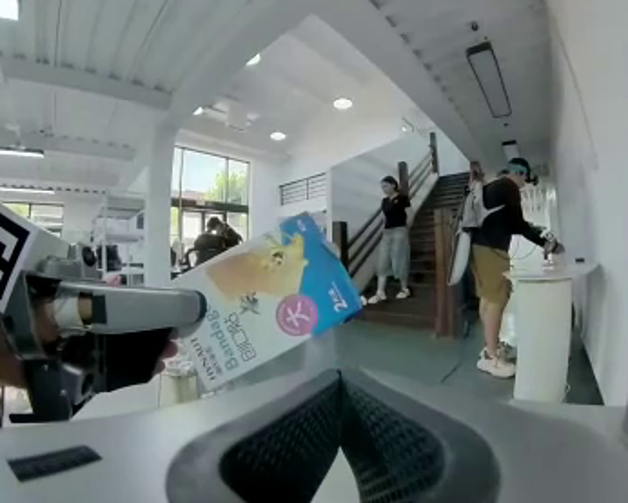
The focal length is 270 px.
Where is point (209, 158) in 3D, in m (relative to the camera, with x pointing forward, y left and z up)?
(5.465, 2.215, 1.925)

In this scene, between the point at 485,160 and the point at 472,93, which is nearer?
the point at 472,93

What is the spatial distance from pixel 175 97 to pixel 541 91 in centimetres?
378.6

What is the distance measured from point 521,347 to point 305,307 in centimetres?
160.2

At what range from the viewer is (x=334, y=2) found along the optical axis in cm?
136.4

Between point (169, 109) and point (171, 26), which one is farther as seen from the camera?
point (169, 109)

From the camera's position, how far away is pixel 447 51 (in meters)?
1.848

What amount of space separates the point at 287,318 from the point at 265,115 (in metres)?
5.461

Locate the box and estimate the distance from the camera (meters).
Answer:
(271, 307), 0.202 meters

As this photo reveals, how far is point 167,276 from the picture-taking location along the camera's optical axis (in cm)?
291.0

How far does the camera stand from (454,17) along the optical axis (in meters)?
1.471

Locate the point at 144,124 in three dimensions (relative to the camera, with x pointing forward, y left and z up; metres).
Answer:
(3.010, 2.165, 1.569)

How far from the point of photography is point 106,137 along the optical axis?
3.266 m

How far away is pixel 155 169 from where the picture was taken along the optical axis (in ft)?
9.329

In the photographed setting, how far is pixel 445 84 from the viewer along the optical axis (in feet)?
7.578

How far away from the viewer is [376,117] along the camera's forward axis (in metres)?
4.596

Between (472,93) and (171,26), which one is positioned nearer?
(171,26)

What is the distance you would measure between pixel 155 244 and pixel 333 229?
221.4 centimetres
